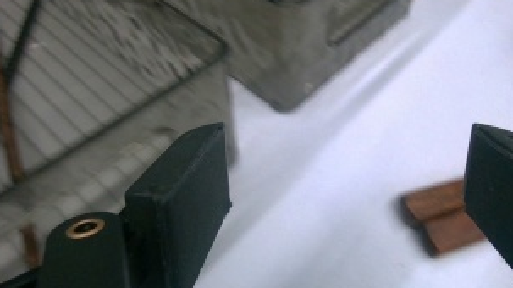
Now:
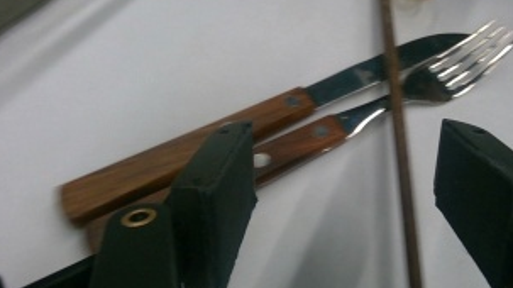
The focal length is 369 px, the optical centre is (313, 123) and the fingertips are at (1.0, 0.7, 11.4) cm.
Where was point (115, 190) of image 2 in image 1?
[441, 206]
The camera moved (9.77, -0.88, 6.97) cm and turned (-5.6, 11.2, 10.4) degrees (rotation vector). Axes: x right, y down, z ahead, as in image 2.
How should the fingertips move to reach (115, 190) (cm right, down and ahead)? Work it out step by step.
Match in image 1: (441, 206)
Lens distortion: small
Without the rotation = (441, 206) rotated by (5.6, -11.2, -10.4) degrees = (372, 149)
Parallax in x = 372 - 115 = 257 px
Pixels from centre = 372 - 313 = 59 px
Depth = (focal length * move right - pixels from centre * move ahead) / parallax = (369 * 9.77 - 59 * 6.97) / 257 = (3605.13 - 411.23) / 257 = 3193.9 / 257 = 12.4 cm
Right of the camera = (x - centre x) * depth / focal length = (115 - 313) * 12.4 / 369 = -6.7 cm
Down from the camera = (y - centre y) * depth / focal length = (190 - 123) * 12.4 / 369 = 2.3 cm
Offset = (right, down, depth) - fingertips = (-6.7, 2.3, 12.4) - (1.0, 0.7, 11.4) = (-7.7, 1.6, 1.0) cm
Between the fingers? no
